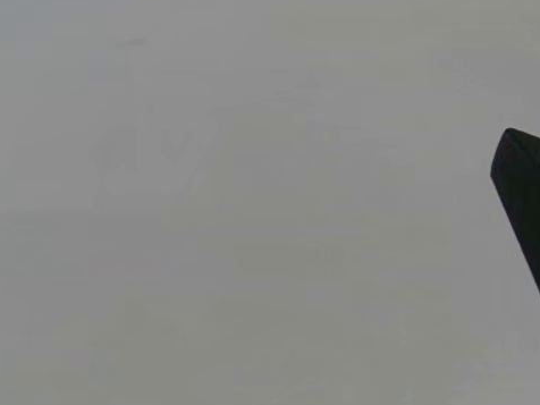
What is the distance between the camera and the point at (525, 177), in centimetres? Close to 11.7 centimetres.
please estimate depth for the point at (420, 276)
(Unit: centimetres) I'd say 24.3 centimetres.
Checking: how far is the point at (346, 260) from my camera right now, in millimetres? Approximately 244 millimetres.
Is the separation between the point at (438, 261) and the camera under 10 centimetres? no
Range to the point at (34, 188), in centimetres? Maybe 25.2 centimetres.
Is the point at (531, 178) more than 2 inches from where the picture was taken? yes
